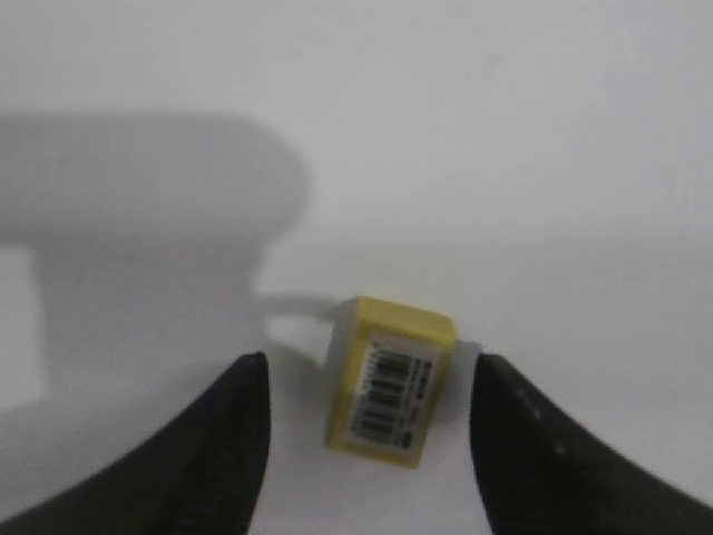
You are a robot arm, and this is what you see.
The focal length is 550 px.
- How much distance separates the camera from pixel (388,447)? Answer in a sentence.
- It's about 11.6 centimetres away.
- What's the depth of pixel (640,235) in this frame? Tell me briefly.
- Maybe 11.3 centimetres.
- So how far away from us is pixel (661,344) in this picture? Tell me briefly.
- 11.9 centimetres from the camera.
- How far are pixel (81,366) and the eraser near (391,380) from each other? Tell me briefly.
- Estimated: 7.1 centimetres.
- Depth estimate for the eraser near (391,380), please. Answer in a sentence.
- The eraser near (391,380) sits about 11.2 centimetres away.
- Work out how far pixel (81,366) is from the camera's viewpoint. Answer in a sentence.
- It's about 12.5 centimetres away.
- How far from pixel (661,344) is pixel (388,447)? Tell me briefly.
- Roughly 6.3 centimetres.
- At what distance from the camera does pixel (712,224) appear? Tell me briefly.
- 11.2 centimetres or so.
